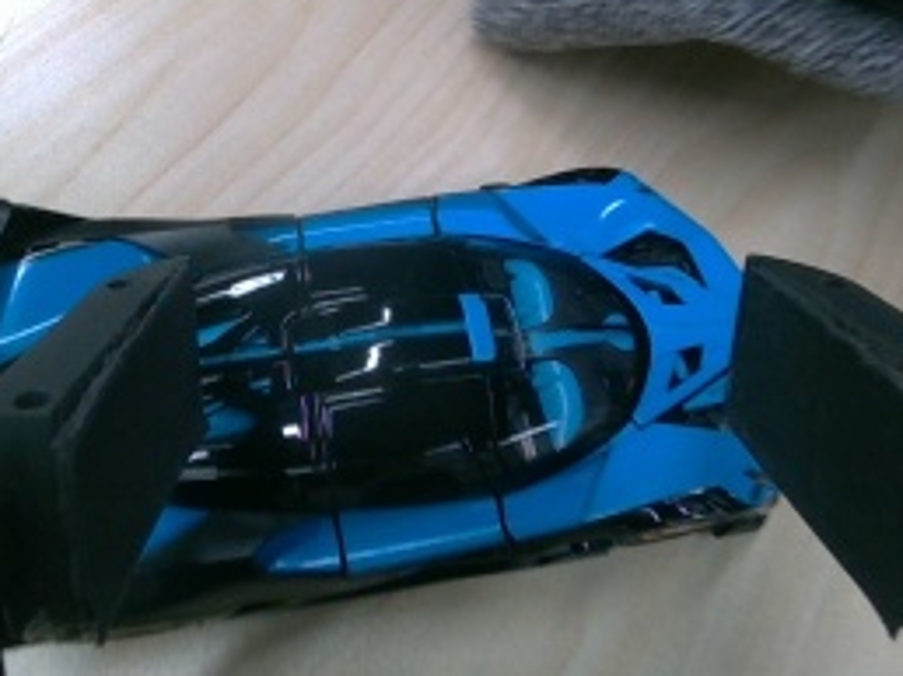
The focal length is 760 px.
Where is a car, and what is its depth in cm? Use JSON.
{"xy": [467, 341], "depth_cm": 11.7}
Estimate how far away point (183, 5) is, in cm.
19.5
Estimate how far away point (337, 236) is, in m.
0.131
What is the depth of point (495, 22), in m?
0.187
